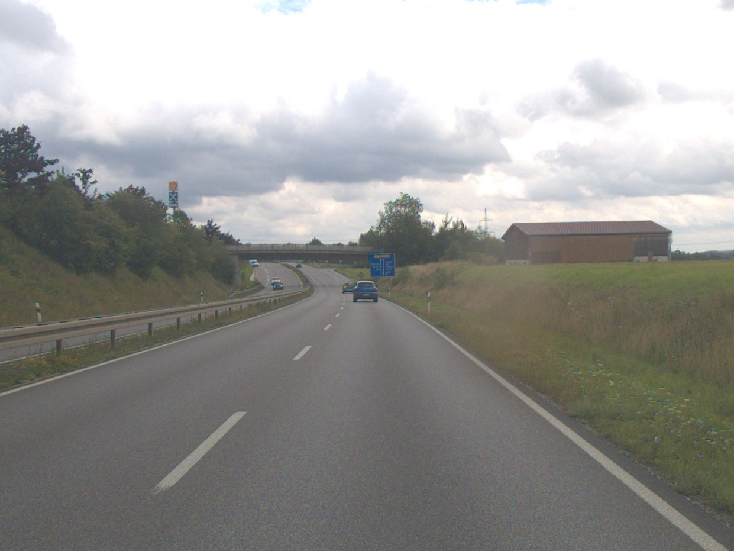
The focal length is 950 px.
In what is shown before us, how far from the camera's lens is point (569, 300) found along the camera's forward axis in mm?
32396

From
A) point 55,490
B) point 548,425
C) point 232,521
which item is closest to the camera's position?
point 232,521

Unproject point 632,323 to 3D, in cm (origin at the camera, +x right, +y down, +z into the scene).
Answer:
(667, 115, 2376)

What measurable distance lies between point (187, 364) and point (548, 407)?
8686mm

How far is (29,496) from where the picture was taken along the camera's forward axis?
7.01 m

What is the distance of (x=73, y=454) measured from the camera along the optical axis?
8.62 metres

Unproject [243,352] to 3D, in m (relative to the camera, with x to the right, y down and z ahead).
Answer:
(-2.74, 1.63, 21.37)

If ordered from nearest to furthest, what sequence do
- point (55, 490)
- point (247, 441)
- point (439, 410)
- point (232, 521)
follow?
point (232, 521) < point (55, 490) < point (247, 441) < point (439, 410)

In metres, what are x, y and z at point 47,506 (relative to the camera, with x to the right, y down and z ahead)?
(-2.20, 1.51, 6.64)

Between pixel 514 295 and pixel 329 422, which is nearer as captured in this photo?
pixel 329 422

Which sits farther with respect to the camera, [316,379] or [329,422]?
[316,379]

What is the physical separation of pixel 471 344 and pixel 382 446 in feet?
50.0

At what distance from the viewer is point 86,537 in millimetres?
5845

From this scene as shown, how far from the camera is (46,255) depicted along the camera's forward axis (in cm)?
7418

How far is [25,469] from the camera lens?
26.3 feet

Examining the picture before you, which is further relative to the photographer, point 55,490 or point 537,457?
point 537,457

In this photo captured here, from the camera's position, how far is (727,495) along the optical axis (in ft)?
22.2

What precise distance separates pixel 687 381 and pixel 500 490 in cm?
968

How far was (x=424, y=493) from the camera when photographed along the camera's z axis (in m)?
7.00

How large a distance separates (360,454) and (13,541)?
11.5 feet

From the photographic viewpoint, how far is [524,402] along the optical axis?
12220 millimetres

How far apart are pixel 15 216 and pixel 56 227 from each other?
10.1 feet

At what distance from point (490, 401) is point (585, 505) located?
19.4 feet
